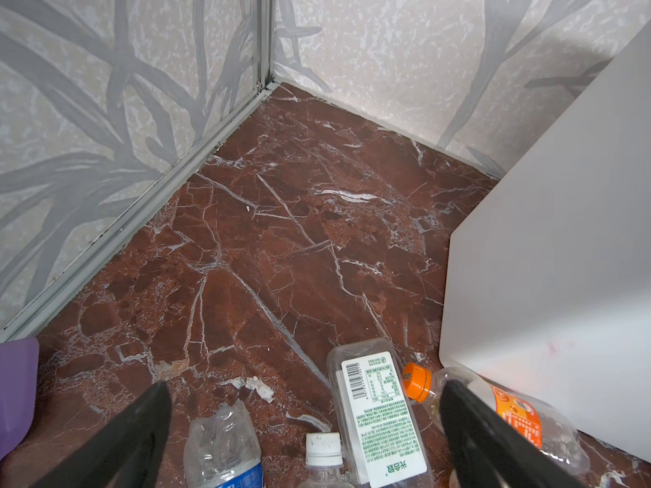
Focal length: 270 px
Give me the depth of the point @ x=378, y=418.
~0.252m

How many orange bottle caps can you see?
Just one.

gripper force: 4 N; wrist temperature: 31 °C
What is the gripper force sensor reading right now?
The gripper force reads 4 N.

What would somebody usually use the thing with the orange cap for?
Holding a drink.

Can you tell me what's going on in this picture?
A gripper's dark fingers reach over a reddish-brown marbled surface where some plastic bottles and a clear plastic container lie near a white block-like object, with patterned walls behind.

